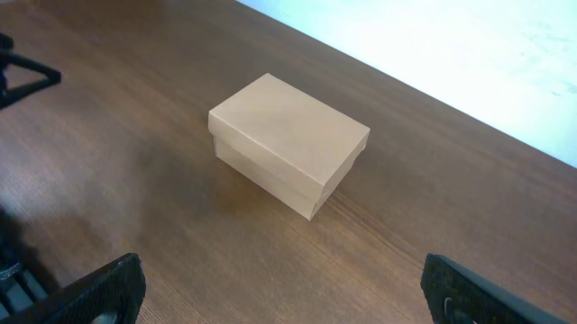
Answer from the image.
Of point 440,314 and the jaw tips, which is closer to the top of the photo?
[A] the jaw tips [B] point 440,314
A
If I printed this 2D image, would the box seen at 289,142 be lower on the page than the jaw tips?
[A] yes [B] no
B
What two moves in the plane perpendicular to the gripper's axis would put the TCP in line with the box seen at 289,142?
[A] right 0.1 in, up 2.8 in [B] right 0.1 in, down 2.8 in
B
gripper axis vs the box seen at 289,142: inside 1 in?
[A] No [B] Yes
A
